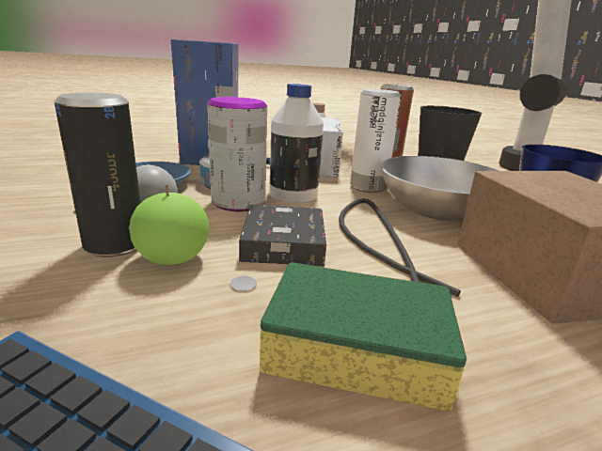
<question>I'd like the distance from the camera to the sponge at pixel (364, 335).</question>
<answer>8.3 inches.</answer>
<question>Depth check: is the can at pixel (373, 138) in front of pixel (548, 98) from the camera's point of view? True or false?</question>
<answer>True.</answer>
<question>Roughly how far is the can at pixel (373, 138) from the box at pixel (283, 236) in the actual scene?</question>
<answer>9.0 inches.</answer>
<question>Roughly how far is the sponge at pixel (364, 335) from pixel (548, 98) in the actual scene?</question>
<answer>24.7 inches.</answer>
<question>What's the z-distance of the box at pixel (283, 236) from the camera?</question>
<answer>13.9 inches.</answer>
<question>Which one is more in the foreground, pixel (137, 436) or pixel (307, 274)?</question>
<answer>Pixel (137, 436).</answer>
